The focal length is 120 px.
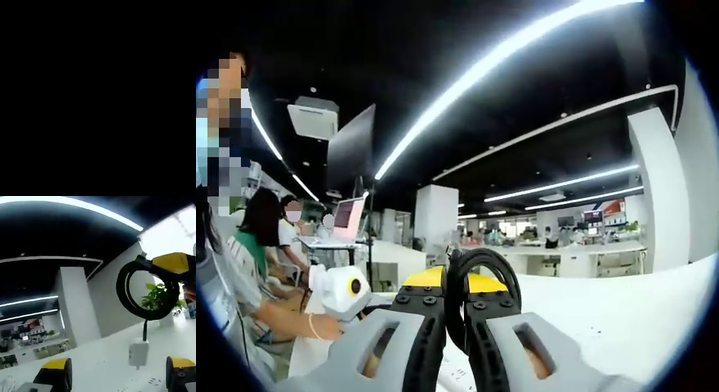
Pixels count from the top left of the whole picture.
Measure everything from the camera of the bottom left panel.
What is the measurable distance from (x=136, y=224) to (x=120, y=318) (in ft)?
8.01

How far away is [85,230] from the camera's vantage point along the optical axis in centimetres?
234.3

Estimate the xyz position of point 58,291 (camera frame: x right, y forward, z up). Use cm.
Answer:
(-125.3, 348.7, 10.4)

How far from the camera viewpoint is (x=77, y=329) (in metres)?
2.96

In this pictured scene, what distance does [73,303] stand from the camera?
3125 millimetres

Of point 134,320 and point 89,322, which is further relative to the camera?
point 89,322

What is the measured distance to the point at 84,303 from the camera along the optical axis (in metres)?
3.30

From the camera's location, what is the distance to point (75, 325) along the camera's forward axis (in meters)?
2.97

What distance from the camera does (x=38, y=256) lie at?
8.500ft

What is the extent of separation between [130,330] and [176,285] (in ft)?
3.22

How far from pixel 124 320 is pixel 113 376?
2.83 metres

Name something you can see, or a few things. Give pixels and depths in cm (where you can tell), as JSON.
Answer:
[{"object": "loose white cable", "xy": [2, 389]}, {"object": "potted plant", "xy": [157, 296], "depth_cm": 83.1}, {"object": "white charger block", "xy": [138, 353]}]

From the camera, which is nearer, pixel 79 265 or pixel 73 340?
pixel 73 340

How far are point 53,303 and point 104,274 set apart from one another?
3.10 meters

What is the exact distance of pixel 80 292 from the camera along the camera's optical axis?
333.5cm

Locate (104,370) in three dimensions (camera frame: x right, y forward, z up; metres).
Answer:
(0.015, 0.355, -0.276)

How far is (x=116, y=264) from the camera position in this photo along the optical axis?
3.12m

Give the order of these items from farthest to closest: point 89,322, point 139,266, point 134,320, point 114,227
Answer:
point 89,322
point 134,320
point 114,227
point 139,266
